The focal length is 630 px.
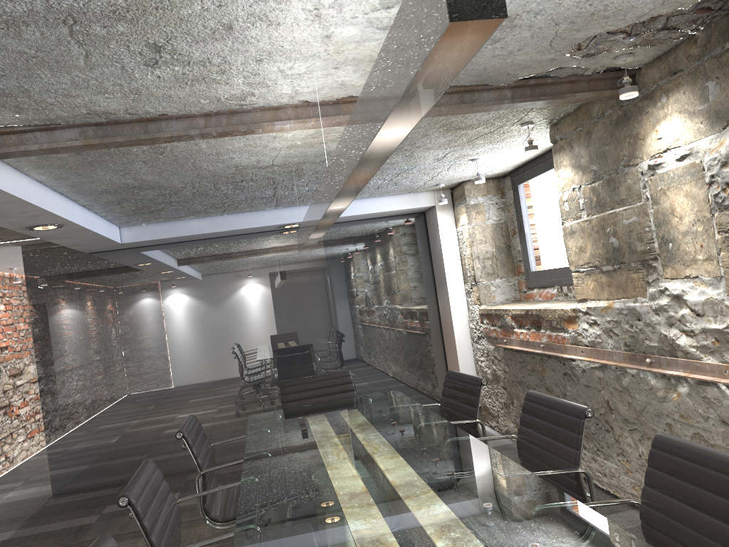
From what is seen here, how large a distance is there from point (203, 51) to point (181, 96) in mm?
413

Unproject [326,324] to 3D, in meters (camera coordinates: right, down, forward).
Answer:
(-0.35, 0.47, 5.82)

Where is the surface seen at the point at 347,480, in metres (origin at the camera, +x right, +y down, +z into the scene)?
(-0.06, 0.70, 2.14)

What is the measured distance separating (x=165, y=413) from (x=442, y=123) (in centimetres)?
371

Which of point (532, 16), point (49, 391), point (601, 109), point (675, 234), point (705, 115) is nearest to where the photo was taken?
point (532, 16)

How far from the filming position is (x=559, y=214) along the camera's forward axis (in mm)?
4551

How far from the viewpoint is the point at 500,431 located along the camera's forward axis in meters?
5.20

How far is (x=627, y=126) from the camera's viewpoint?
2.96m

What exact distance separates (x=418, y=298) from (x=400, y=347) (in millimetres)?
486

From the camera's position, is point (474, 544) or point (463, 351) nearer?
point (474, 544)

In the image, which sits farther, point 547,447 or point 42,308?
point 42,308

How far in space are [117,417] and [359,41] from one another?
450cm

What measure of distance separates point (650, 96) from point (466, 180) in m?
2.65

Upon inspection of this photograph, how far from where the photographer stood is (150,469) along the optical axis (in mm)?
2234

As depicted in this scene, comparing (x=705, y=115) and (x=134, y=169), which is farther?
(x=134, y=169)

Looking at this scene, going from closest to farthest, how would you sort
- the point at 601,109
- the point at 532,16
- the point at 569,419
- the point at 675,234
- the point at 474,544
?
the point at 474,544, the point at 532,16, the point at 569,419, the point at 675,234, the point at 601,109

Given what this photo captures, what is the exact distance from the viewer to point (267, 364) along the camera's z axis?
18.7 ft

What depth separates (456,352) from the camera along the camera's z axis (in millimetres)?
5593

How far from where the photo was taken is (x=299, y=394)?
4.10m

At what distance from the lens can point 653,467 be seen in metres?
1.70

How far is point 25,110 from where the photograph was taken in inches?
89.1

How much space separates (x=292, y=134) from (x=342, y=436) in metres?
1.46

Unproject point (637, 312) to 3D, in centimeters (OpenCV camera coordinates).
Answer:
(132, 19, 306)
